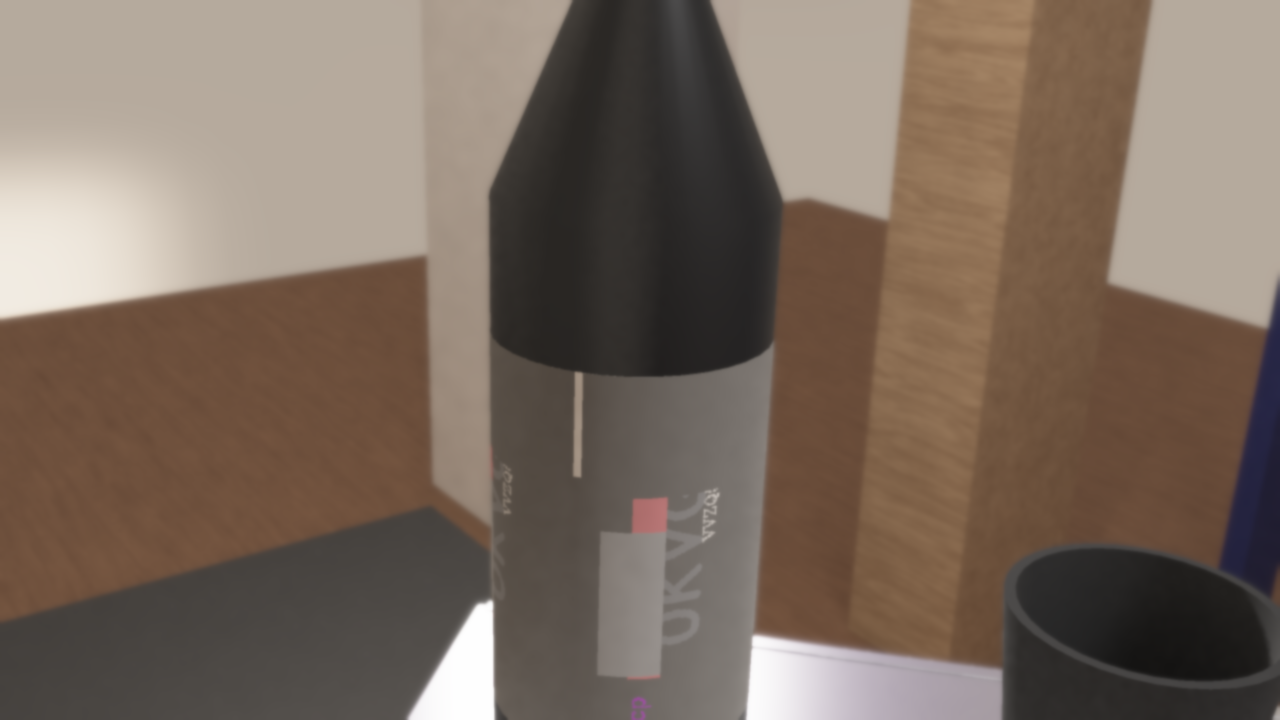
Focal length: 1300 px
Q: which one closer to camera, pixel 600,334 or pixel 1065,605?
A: Pixel 600,334
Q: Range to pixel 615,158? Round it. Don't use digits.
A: Thirty centimetres
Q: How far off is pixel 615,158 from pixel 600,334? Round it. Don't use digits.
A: Four centimetres
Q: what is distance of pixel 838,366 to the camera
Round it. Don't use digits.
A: Four hundred twenty-seven centimetres
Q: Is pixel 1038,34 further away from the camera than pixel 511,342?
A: Yes
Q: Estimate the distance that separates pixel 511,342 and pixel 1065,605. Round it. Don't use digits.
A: Seventeen centimetres
